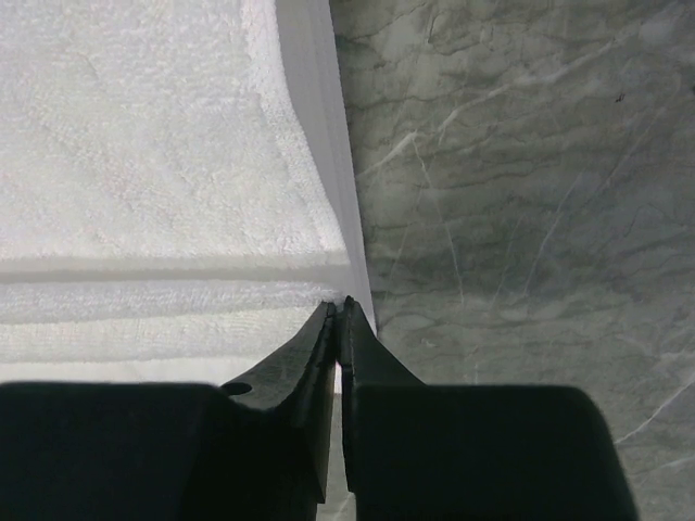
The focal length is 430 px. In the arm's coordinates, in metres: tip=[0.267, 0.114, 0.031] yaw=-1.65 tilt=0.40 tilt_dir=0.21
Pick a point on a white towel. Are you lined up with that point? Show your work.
White towel: at (172, 243)
Where the gripper would land: (349, 281)
Offset right in the image ≈ -0.070 m
Offset up in the image ≈ 0.013 m
Image right, in the arm's axes = (cos(yaw), sin(yaw)) = (cos(-1.65), sin(-1.65)) = (-0.079, -0.997)
Image up, in the arm's axes = (-sin(yaw), cos(yaw)) = (0.997, -0.079)
Move = offset right × image right + offset up × image up = -0.070 × (-0.079, -0.997) + 0.013 × (0.997, -0.079) = (0.018, 0.069) m
Goal = tip + move = (0.267, 0.114) + (0.018, 0.069) = (0.285, 0.183) m
Distance to move = √(0.018² + 0.069²) = 0.071 m
Lined up (within 0.02 m)? 0.071 ≥ 0.02, so no
